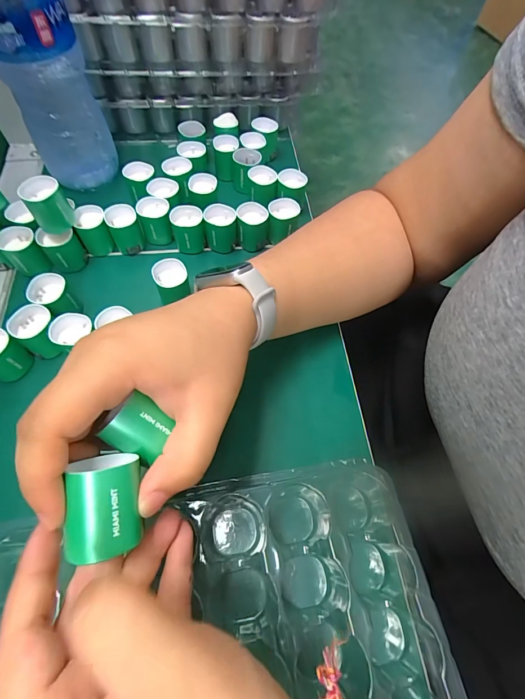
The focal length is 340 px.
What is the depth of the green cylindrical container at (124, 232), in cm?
32.9
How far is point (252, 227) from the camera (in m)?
0.323
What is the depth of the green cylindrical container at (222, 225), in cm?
33.5
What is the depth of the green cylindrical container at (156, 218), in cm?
33.6
